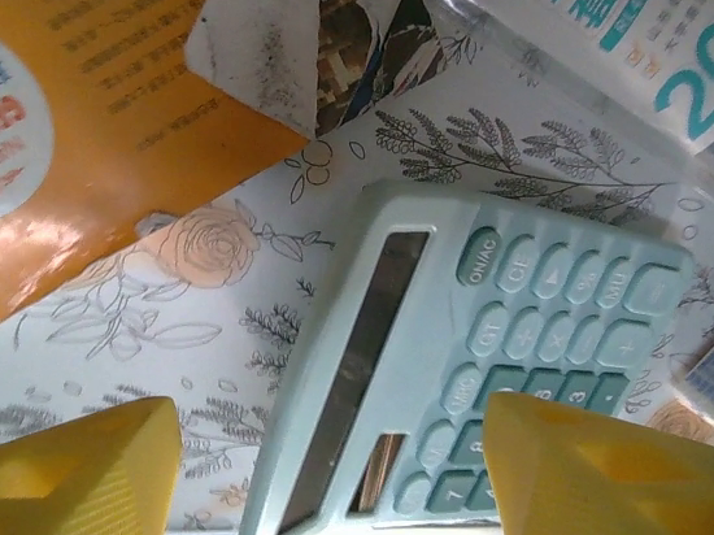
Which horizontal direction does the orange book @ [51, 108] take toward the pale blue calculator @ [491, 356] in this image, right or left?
Right
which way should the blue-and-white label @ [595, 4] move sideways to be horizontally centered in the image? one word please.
Left
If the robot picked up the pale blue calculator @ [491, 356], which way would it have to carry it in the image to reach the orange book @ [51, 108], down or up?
Up
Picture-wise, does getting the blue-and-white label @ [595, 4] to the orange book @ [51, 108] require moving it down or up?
Down
